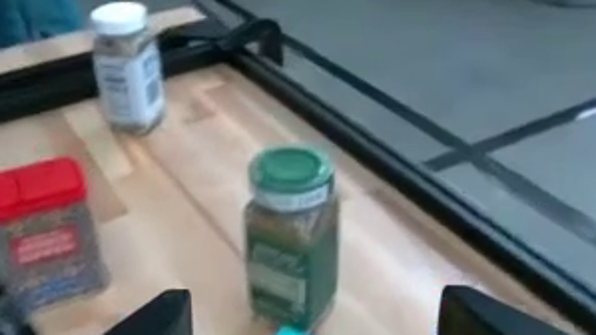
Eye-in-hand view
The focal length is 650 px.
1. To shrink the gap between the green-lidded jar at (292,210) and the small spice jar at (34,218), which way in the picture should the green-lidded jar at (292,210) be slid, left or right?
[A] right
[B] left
B
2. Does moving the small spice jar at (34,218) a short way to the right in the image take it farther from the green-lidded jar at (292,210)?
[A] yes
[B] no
B
